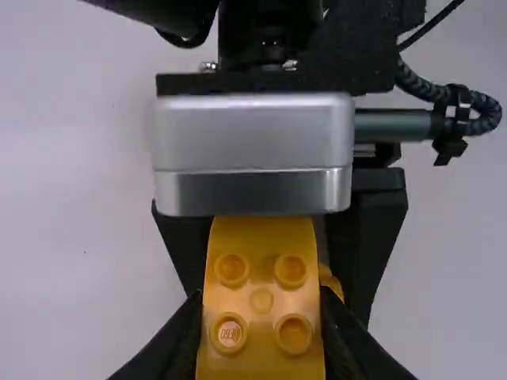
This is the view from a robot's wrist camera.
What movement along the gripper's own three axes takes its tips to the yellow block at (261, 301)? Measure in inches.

Left: 0.0 inches, up: 0.3 inches, back: 0.2 inches.

